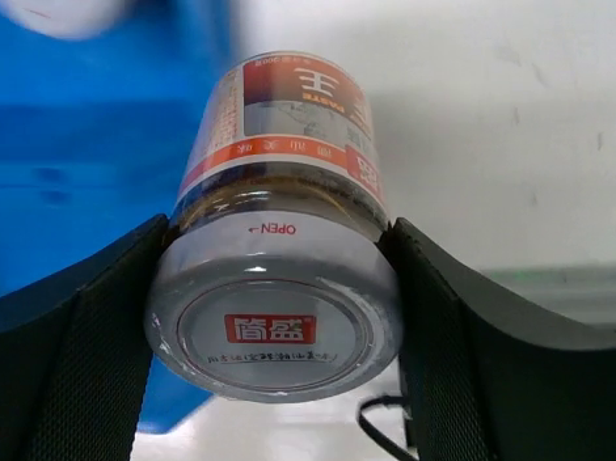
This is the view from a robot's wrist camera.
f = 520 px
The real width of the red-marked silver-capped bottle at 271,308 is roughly 5.2 centimeters.
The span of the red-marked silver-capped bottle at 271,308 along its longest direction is 10.0 centimeters.
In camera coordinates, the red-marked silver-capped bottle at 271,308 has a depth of 10.8 centimeters.
